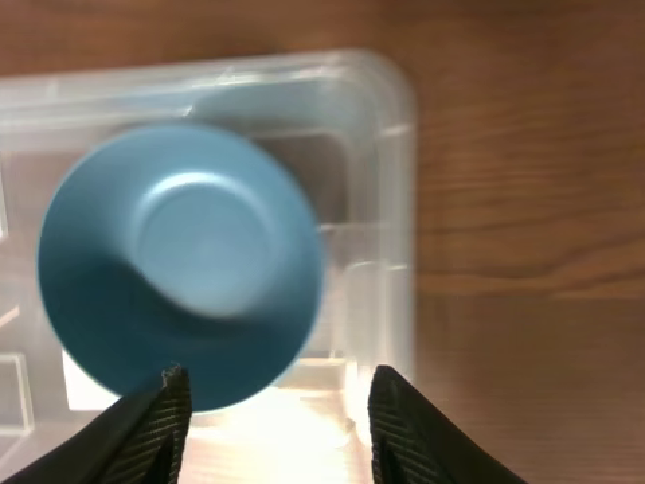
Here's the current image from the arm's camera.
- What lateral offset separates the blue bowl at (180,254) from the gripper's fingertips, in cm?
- Left: 7.0 centimeters.
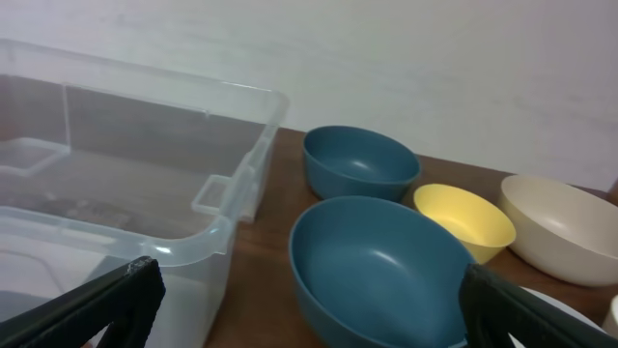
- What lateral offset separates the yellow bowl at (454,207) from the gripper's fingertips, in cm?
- Right: 20.1 centimeters.
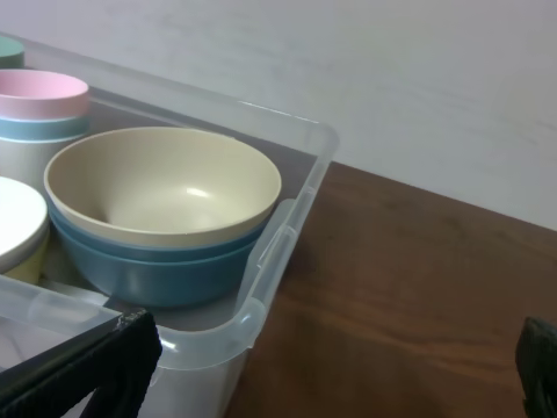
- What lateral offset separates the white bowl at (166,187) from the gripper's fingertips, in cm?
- Left: 16.2 centimeters.
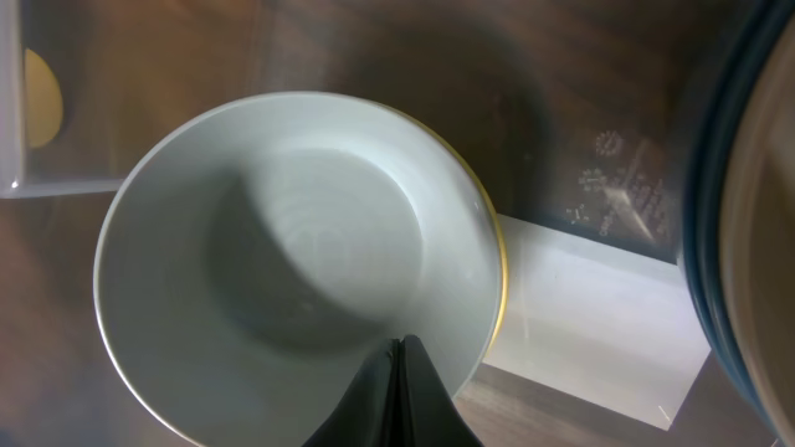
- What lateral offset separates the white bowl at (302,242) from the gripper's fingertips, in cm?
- Left: 3.3 centimeters.
